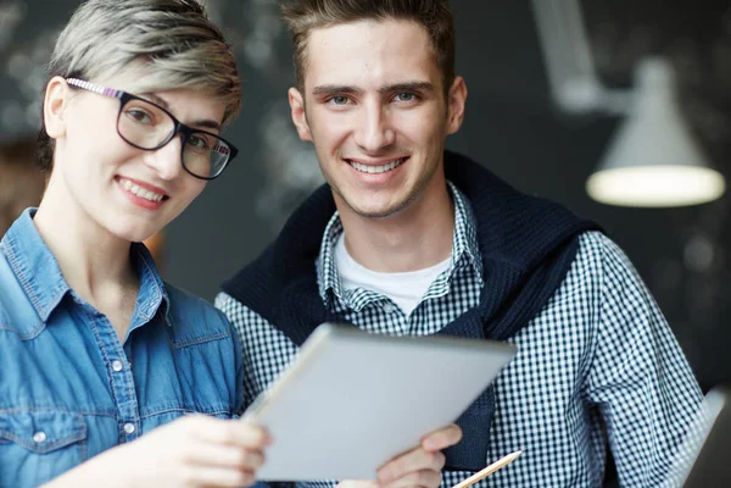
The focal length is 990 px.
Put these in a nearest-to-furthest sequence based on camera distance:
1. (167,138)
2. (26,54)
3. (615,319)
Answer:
(167,138), (615,319), (26,54)

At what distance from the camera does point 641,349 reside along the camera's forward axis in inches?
81.4

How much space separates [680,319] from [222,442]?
397cm

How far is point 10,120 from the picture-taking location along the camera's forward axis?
14.5ft

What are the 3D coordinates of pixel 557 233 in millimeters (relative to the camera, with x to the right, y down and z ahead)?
(411, -22, 2121)

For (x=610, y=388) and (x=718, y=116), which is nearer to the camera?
(x=610, y=388)

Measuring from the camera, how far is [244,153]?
14.9 feet

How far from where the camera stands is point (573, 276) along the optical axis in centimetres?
212

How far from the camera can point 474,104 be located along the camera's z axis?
468cm

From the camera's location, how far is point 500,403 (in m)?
2.10

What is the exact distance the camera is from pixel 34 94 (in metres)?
4.43

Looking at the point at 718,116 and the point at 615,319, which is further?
the point at 718,116

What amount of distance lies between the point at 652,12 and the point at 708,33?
0.30m

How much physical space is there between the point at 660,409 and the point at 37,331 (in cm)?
126

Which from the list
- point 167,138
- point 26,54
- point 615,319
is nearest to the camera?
point 167,138

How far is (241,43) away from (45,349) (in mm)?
3313

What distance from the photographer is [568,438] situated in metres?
2.06

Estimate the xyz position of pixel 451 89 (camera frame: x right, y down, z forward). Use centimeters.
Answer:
(20, -36, 230)

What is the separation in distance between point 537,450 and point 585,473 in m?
0.11

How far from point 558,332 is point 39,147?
1096 mm

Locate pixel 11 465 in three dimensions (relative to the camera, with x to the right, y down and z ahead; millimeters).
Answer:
(-492, 308, 1377)

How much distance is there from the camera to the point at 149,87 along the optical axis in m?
1.48

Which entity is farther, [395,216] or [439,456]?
[395,216]
